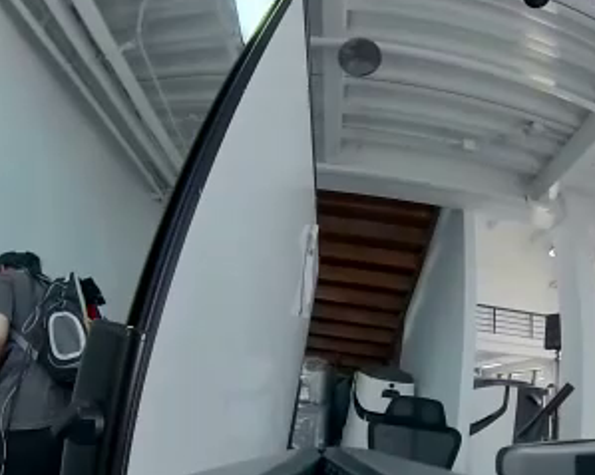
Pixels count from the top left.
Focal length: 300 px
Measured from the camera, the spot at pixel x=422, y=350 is 249 cm away.
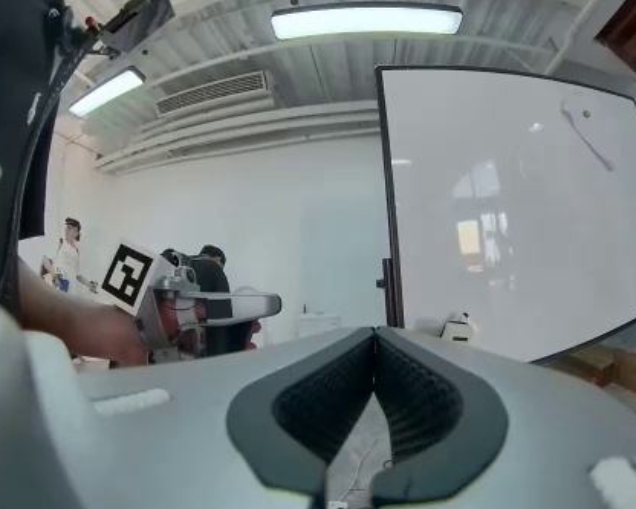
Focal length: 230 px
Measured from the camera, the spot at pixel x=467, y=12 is 88 cm away.
